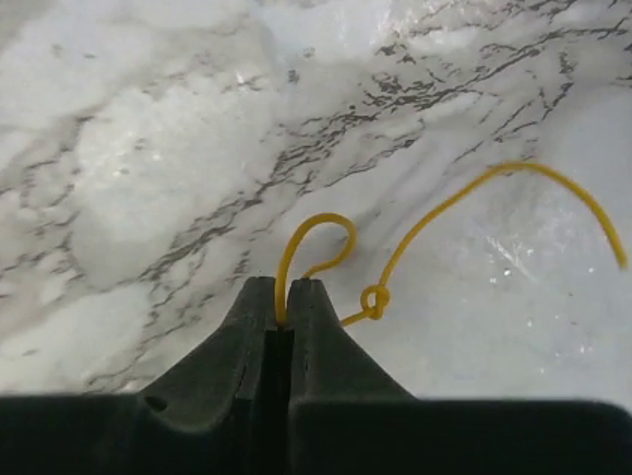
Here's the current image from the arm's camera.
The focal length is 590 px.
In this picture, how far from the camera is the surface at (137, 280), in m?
Looks like 0.185m.
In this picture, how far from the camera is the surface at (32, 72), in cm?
The camera is 17.1cm from the surface at (32, 72).
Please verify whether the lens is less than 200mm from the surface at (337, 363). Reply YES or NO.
YES.
